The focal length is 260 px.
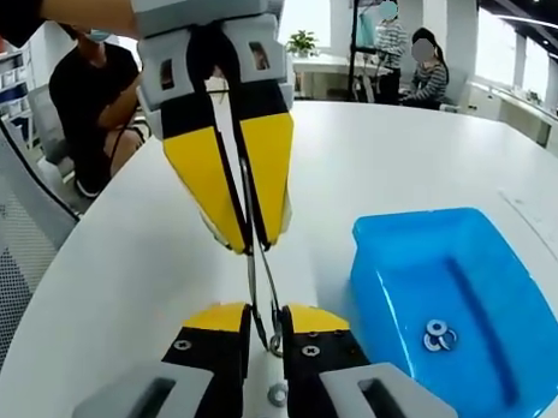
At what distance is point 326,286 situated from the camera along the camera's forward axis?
0.590 ft

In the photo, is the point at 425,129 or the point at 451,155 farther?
the point at 425,129

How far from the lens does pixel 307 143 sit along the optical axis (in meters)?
0.389

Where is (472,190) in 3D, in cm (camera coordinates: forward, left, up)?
(28.1, -27.2, 2.0)

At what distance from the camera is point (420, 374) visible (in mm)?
114

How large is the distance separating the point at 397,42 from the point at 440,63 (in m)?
0.402

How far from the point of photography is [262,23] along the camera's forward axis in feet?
0.376

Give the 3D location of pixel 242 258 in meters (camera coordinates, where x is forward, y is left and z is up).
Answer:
(0.202, 0.029, -0.041)

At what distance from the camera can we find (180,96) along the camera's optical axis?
93 mm

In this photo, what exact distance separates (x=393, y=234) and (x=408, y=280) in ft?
0.146

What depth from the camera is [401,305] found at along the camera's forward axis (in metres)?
0.158

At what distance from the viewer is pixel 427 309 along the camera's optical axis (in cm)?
15.3

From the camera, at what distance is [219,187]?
81 mm

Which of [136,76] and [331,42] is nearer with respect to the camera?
[136,76]

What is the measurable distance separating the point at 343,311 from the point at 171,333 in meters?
0.117

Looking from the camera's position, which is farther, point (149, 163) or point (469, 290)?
point (149, 163)

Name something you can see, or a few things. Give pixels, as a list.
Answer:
- tweezers (257, 257)
